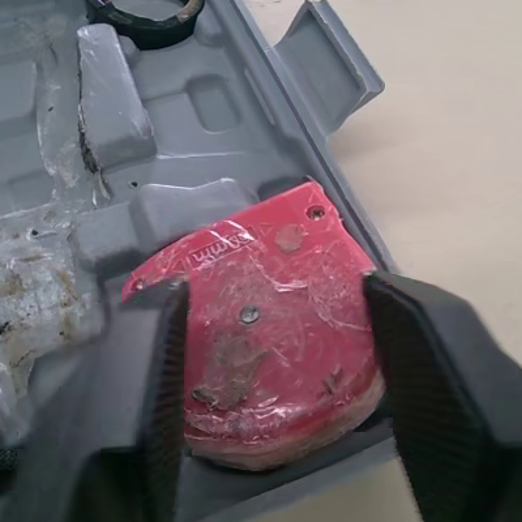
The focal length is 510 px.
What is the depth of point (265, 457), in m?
0.10
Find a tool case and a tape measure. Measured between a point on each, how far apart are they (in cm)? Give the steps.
Tool case: at (5, 97), depth ≈ 17.4 cm
Tape measure: at (266, 363), depth ≈ 10.9 cm
Difference in the image plane ≈ 11.3 cm
Depth difference = 17.4 − 10.9 = 6.5 cm
Total distance = √(difference in the image plane² + depth difference²) = √(11.3² + 6.5²) = 13.0 cm
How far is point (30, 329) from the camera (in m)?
0.13
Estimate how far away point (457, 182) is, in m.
0.17
